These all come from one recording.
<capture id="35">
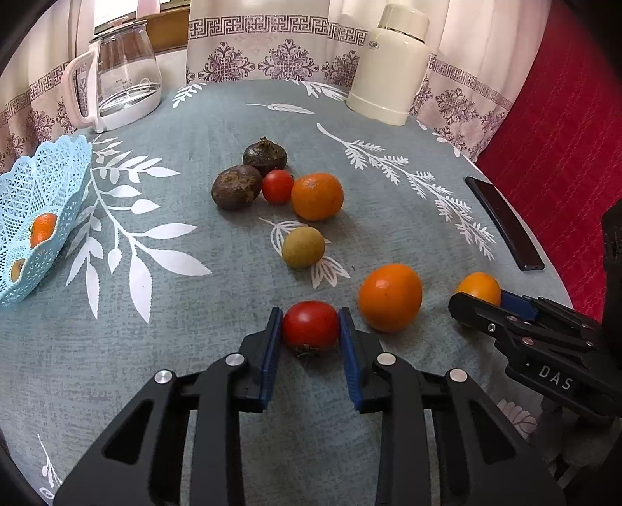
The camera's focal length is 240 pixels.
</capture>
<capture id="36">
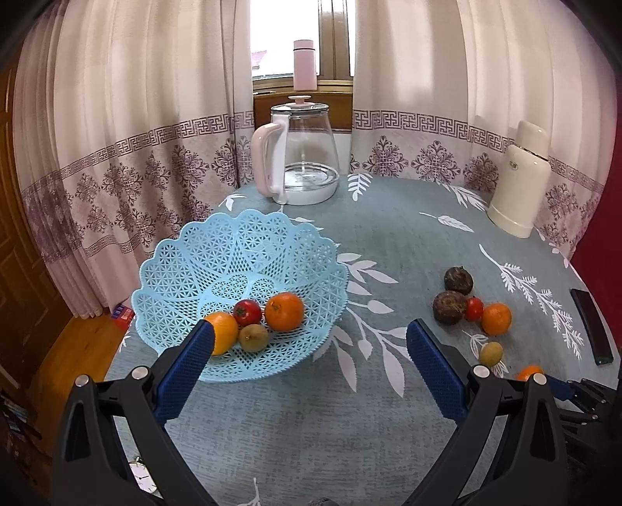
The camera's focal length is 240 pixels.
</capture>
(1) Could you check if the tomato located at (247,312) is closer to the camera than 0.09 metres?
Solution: no
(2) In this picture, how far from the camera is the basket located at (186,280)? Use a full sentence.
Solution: The image puts the basket located at (186,280) at a depth of 0.259 metres.
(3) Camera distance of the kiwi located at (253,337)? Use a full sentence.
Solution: The image puts the kiwi located at (253,337) at a depth of 0.202 metres.
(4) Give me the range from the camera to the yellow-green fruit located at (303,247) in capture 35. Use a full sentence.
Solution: Along the camera's viewing axis, the yellow-green fruit located at (303,247) in capture 35 is 0.144 metres out.
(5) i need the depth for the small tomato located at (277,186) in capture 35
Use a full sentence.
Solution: The small tomato located at (277,186) in capture 35 has a depth from the camera of 0.178 metres.
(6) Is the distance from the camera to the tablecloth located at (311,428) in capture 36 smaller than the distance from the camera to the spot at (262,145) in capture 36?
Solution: yes
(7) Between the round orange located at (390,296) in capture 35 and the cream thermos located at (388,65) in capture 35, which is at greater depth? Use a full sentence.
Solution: Between the round orange located at (390,296) in capture 35 and the cream thermos located at (388,65) in capture 35, the object deeper in the scene is the cream thermos.
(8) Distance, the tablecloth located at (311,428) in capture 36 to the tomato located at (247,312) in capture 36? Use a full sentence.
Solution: The segment joining the tablecloth located at (311,428) in capture 36 and the tomato located at (247,312) in capture 36 has a length of 0.121 metres.
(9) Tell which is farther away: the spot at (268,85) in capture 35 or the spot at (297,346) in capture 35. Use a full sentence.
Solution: When the spot at (268,85) in capture 35 and the spot at (297,346) in capture 35 are compared by camera distance, the farther is the spot at (268,85) in capture 35.
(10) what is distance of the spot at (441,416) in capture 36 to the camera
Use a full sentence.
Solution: The image puts the spot at (441,416) in capture 36 at a depth of 0.149 metres.
